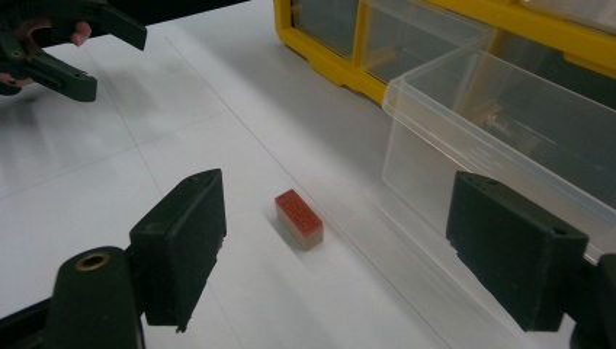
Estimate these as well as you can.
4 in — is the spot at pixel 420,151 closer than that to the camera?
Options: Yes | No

No

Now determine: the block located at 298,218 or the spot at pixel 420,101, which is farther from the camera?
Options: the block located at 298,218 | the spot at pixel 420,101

the block located at 298,218

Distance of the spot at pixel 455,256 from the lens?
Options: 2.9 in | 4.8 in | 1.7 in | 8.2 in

8.2 in

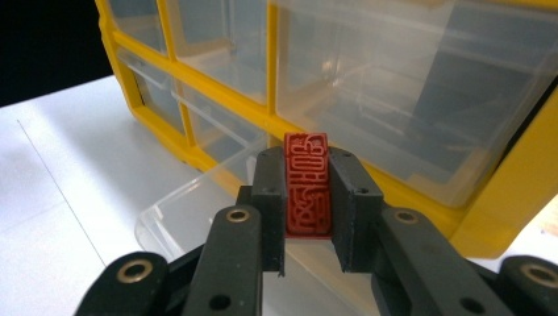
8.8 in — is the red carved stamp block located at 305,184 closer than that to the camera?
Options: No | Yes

Yes

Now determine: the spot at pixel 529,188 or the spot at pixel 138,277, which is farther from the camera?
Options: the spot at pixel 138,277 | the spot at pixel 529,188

the spot at pixel 529,188

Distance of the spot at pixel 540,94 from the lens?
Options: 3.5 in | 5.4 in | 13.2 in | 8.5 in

3.5 in

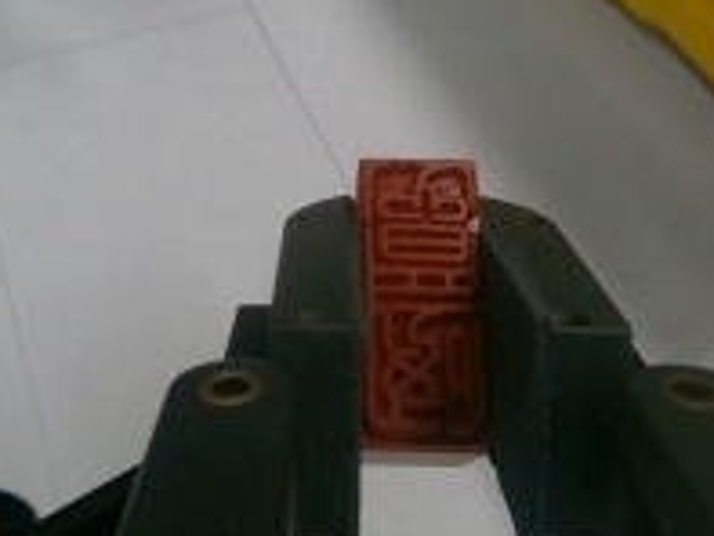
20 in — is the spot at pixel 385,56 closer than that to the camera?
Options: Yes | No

Yes

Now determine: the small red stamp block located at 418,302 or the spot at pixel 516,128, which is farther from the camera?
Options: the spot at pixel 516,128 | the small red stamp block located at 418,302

the spot at pixel 516,128

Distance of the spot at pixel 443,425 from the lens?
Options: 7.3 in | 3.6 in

3.6 in

